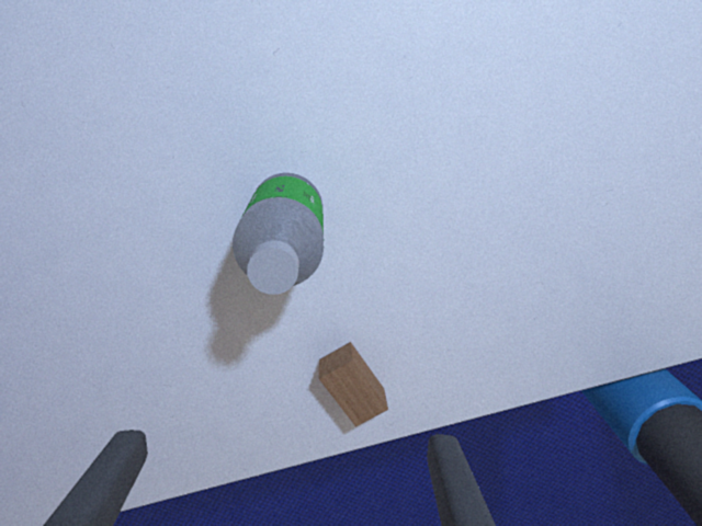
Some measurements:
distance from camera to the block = 46.2cm.
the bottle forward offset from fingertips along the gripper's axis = 20.6cm.
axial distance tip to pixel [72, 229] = 32.3cm.
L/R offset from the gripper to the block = 2.2cm to the right.
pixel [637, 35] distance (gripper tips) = 43.3cm.
